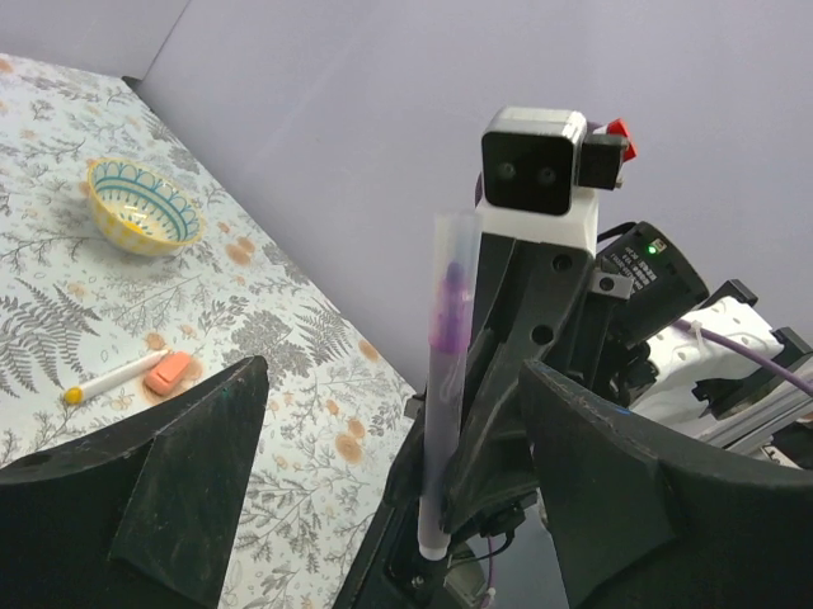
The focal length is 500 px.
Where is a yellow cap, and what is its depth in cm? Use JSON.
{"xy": [71, 396], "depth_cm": 36.8}
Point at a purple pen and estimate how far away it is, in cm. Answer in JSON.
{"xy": [459, 231], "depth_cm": 13.0}
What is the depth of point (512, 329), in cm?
19.2
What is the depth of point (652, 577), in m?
0.073
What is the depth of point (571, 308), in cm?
19.3
